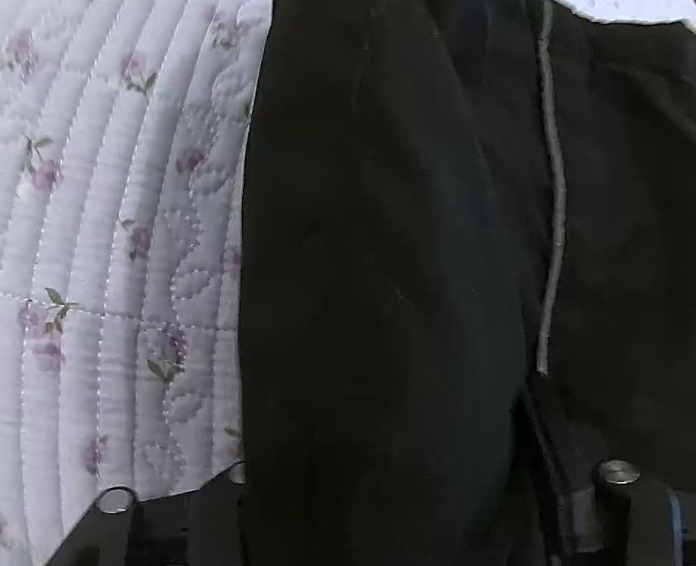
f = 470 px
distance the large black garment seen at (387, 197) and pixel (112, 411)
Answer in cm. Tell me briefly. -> Roughly 10.0cm in a straight line.
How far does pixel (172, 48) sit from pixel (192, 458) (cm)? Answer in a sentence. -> It's about 13.0cm.
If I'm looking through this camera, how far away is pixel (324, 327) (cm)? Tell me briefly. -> Close to 7.4cm.
